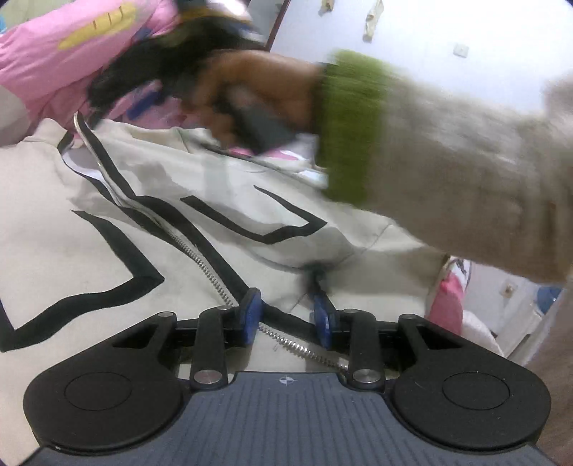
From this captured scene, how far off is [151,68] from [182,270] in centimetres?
13.9

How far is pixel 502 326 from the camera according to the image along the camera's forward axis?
98.1cm

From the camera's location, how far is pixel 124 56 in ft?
0.416

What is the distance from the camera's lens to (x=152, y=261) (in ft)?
0.509

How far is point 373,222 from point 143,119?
0.472 m

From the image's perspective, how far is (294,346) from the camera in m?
0.132

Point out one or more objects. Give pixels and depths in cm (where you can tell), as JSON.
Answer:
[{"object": "metal zipper", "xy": [211, 276], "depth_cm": 16.3}, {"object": "sleeve", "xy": [466, 161]}, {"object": "cream jacket", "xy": [90, 222], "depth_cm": 15.9}, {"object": "green cuff", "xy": [351, 125]}]

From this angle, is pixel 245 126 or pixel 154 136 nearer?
pixel 245 126

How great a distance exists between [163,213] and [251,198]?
0.368ft

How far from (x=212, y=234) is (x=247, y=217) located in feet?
0.178

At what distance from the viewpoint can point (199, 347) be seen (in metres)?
0.073

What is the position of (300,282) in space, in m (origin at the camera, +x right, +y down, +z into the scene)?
(0.010, 0.034, 0.191)

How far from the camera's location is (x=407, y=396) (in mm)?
50

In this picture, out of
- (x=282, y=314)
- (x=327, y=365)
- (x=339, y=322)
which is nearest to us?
(x=339, y=322)

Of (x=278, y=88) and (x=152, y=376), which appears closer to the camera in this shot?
(x=152, y=376)

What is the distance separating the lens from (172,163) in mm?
328

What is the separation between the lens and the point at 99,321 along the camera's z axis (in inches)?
4.01

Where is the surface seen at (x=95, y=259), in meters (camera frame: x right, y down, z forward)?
(-0.121, 0.016, 0.137)
